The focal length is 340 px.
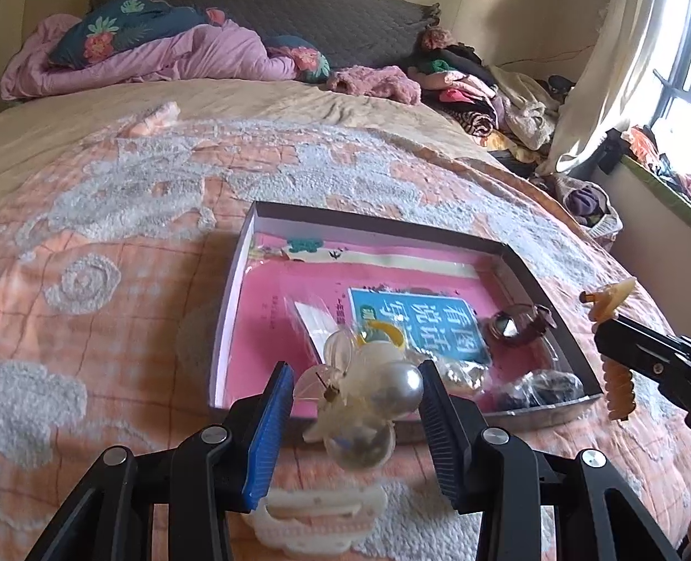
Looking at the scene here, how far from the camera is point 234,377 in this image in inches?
8.39

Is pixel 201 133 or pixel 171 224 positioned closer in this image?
pixel 171 224

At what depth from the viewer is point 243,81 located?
116.2cm

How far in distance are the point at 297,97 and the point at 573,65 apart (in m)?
1.806

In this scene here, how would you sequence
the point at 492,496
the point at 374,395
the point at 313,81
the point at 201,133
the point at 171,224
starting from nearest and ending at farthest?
the point at 492,496, the point at 374,395, the point at 171,224, the point at 201,133, the point at 313,81

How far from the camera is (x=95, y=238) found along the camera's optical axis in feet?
0.891

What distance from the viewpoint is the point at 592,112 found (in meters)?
1.271

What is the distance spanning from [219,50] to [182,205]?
113.4cm

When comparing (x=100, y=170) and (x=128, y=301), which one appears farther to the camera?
(x=100, y=170)

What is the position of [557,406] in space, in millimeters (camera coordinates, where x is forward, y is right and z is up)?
(202, 154, -91)

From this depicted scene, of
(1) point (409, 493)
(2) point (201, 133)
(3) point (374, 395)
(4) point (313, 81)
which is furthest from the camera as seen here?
(4) point (313, 81)

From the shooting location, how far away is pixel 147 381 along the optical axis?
191mm

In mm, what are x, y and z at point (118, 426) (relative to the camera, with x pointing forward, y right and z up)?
(158, -137, -86)

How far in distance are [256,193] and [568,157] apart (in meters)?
1.698

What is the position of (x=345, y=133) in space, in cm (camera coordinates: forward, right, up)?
(71.5, -0.2, 32.8)

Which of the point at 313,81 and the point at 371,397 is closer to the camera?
the point at 371,397

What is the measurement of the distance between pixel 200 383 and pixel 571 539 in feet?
0.701

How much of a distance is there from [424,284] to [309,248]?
12.2 cm

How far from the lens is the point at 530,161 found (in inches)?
61.23

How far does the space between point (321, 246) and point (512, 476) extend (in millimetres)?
306

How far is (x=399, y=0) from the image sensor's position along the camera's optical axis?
1.558 metres

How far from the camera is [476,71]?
149.5 centimetres

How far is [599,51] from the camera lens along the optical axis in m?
1.148
